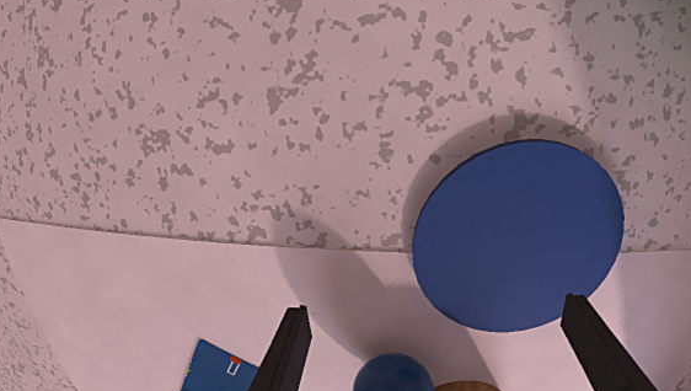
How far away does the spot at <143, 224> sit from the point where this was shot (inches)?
approximately 7.7 in

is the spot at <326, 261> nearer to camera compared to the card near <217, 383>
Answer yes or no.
yes

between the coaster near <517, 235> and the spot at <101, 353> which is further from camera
the spot at <101, 353>

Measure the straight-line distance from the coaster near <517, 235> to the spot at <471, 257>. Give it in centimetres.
approximately 2.3 cm

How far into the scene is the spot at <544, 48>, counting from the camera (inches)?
approximately 5.4 in

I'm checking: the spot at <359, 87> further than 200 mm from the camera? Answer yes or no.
no

